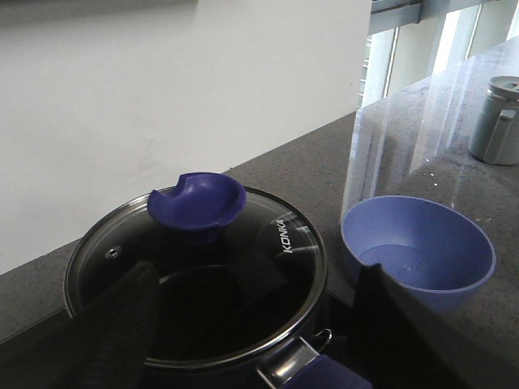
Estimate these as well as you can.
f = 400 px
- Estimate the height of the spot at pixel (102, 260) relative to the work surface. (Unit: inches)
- The spot at pixel (102, 260) is 5.8 inches above the work surface.
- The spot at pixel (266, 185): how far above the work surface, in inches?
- Measured up from the work surface, the spot at pixel (266, 185) is at 0.0 inches.
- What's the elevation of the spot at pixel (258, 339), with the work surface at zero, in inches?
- Relative to the work surface, the height of the spot at pixel (258, 339) is 5.9 inches.
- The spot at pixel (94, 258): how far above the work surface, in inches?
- Relative to the work surface, the height of the spot at pixel (94, 258) is 5.8 inches.
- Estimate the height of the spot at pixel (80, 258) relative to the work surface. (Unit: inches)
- Relative to the work surface, the height of the spot at pixel (80, 258) is 5.8 inches.
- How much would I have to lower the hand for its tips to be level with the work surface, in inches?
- To bring its tips level with the work surface, the hand must descend 9.6 inches.
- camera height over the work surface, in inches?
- The lens's height over the work surface is 13.2 inches.
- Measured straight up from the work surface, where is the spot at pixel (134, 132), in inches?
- The spot at pixel (134, 132) is 4.5 inches above the work surface.
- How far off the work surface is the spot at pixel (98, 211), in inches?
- Relative to the work surface, the height of the spot at pixel (98, 211) is 1.1 inches.
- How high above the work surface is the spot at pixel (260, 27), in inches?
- The spot at pixel (260, 27) is 8.1 inches above the work surface.
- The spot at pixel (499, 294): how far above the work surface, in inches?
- Relative to the work surface, the height of the spot at pixel (499, 294) is 0.0 inches.
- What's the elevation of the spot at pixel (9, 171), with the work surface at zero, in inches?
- The spot at pixel (9, 171) is 4.7 inches above the work surface.
